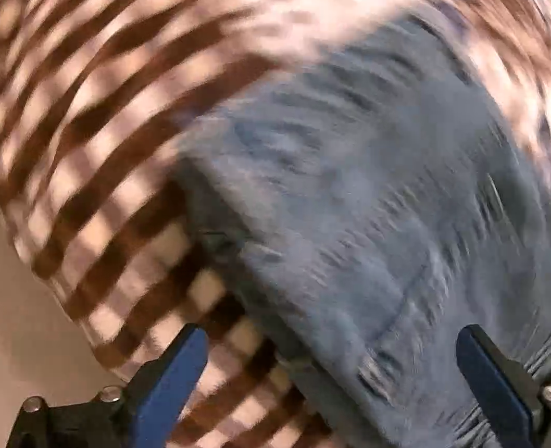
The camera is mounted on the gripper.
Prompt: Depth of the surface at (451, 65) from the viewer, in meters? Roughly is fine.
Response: Somewhere near 0.16 m.

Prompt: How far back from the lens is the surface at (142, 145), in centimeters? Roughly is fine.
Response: Close to 15 cm.

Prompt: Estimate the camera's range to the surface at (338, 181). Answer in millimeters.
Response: 151 mm from the camera.

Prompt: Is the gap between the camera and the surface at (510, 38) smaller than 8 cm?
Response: No.

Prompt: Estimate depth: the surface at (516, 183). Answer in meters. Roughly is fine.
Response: Roughly 0.17 m.

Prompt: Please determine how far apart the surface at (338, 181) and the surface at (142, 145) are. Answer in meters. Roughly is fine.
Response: It comes to 0.10 m.

